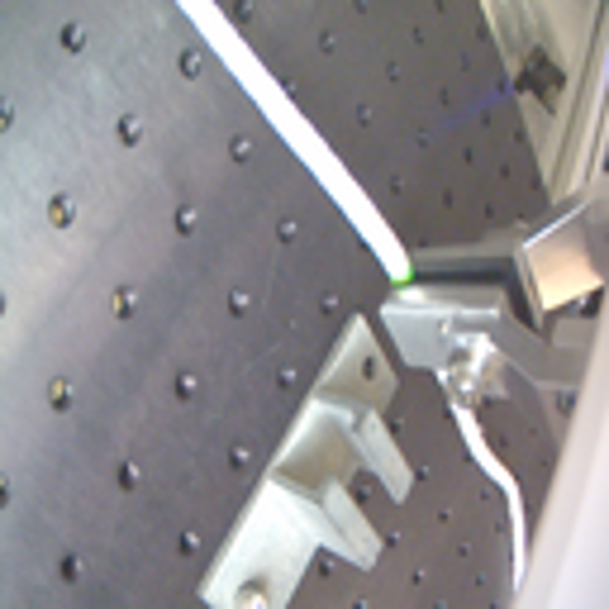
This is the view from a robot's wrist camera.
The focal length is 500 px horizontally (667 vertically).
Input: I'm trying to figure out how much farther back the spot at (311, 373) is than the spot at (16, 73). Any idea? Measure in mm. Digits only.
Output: 55
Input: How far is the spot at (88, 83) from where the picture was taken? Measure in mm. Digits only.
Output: 115
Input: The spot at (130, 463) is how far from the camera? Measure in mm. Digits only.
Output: 122
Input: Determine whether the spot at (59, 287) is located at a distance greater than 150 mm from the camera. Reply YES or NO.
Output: NO
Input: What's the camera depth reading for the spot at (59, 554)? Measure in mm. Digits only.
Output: 110
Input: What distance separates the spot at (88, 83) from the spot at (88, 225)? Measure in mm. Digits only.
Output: 28
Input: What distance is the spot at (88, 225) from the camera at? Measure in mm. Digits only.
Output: 116
